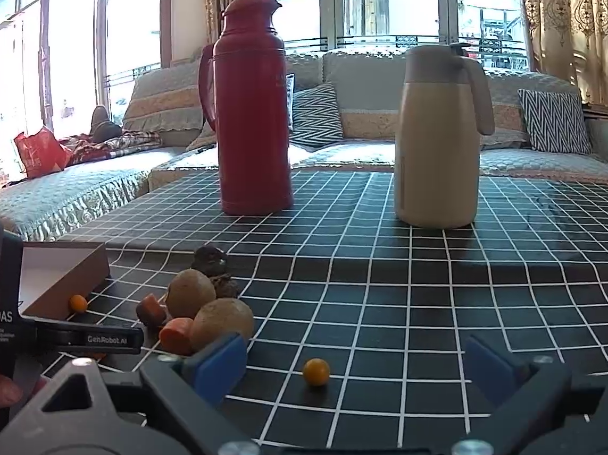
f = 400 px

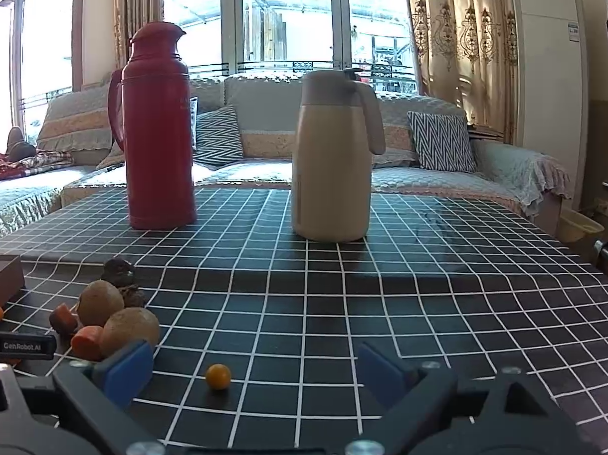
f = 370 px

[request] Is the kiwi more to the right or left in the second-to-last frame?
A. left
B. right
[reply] A.
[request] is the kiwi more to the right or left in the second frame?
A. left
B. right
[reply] A.
